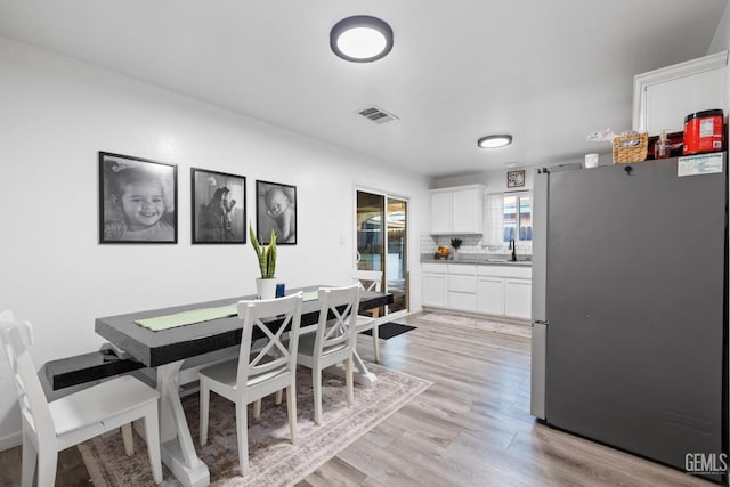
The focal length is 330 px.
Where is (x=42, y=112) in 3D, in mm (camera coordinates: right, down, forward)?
(-1986, -808, 2053)

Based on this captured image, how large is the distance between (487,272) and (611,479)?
3588 millimetres

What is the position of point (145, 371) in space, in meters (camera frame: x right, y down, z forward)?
(-1.51, 0.88, 2.29)

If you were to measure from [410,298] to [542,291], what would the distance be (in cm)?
344

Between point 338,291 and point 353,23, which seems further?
point 338,291

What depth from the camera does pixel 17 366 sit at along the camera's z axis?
1.32 metres

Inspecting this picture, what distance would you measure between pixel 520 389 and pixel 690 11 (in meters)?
2.64

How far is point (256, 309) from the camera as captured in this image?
168cm

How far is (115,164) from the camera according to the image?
232cm

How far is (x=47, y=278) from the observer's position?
207 cm

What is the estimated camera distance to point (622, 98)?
274 centimetres

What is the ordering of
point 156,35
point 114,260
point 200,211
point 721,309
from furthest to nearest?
point 200,211 > point 114,260 > point 156,35 > point 721,309

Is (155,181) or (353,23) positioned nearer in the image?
(353,23)

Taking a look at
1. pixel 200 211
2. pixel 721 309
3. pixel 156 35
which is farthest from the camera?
pixel 200 211

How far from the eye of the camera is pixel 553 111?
9.98 ft

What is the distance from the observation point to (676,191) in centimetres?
175

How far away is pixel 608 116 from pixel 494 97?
1263 millimetres

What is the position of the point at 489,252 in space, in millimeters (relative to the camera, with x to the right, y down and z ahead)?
(2131, 156, 5684)

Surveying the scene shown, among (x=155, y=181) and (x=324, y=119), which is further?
(x=324, y=119)

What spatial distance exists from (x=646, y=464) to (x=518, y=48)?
8.18ft

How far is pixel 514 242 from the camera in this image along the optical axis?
213 inches

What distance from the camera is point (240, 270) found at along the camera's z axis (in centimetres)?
309

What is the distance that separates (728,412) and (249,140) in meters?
3.73
